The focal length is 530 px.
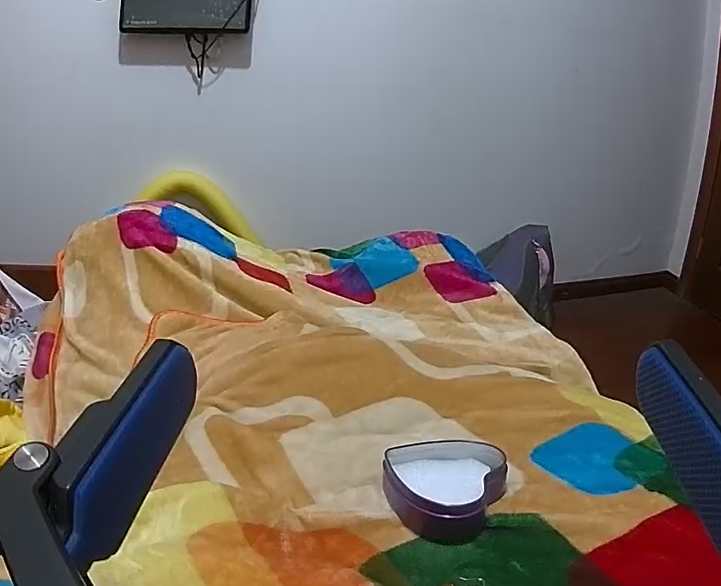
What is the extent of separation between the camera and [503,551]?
0.354 meters

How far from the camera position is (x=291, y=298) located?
2.607 ft

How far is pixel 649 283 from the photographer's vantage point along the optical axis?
2.204 metres

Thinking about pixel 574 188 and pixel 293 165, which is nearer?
pixel 293 165

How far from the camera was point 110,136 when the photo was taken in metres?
1.460

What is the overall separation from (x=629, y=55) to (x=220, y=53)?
1519 millimetres

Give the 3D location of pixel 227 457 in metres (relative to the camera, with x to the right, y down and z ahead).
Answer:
(-0.116, 0.146, 0.437)

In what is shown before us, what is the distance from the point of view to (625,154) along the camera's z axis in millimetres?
1887

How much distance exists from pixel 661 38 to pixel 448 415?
1.975m

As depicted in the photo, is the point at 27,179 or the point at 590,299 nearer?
the point at 27,179

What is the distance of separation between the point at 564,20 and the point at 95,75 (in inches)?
63.02

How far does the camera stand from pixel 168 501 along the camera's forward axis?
1.179 ft

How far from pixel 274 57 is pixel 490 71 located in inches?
28.59

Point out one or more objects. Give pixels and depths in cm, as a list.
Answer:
- colourful blanket [330,381]: 54.4 cm
- purple heart-shaped tin [445,488]: 38.6 cm

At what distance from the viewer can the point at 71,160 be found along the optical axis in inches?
57.50

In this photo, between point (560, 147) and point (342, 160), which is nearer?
point (342, 160)

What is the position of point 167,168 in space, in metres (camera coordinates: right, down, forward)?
(-0.610, -0.366, 1.544)

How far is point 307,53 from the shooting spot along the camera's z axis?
1.483 metres
